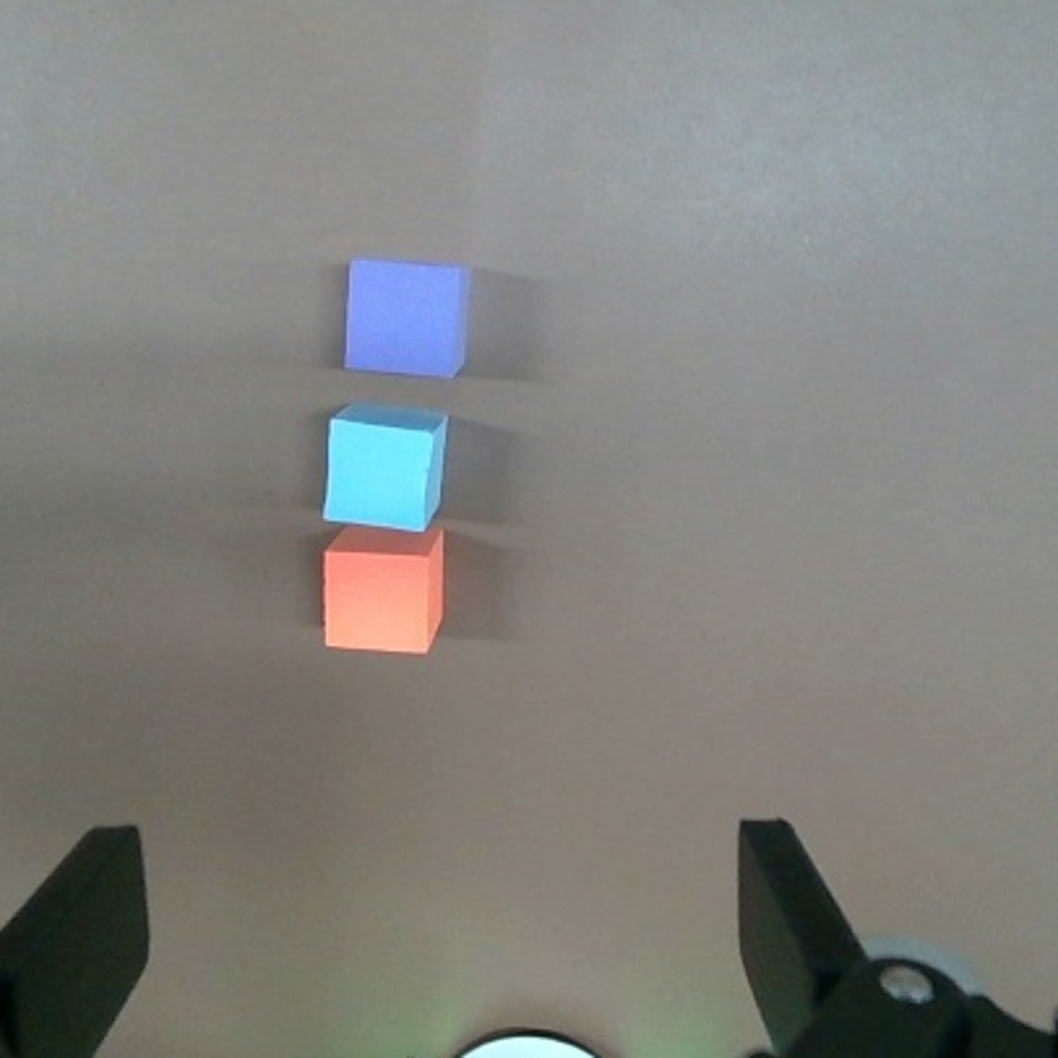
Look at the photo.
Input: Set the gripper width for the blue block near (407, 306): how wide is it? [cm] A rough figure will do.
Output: 6 cm.
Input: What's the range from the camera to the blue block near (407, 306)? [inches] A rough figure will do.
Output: 22 in.
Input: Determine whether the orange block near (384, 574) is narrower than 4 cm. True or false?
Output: False.
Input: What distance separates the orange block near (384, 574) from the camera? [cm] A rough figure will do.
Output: 59 cm.
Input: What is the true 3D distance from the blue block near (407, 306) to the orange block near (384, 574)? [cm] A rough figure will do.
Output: 16 cm.
